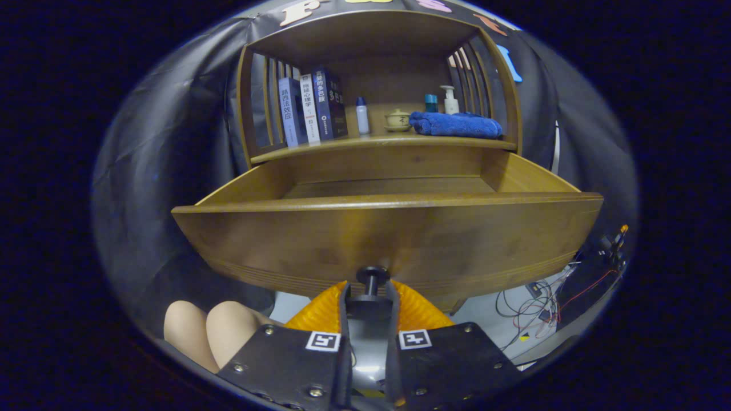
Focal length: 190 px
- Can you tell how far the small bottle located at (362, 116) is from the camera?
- 47 cm.
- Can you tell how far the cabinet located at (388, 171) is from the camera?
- 43 cm.
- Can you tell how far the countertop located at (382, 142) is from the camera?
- 29 cm.
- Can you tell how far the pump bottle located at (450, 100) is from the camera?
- 43 cm.
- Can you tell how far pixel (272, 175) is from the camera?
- 37 cm.
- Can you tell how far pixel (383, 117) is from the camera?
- 56 cm.
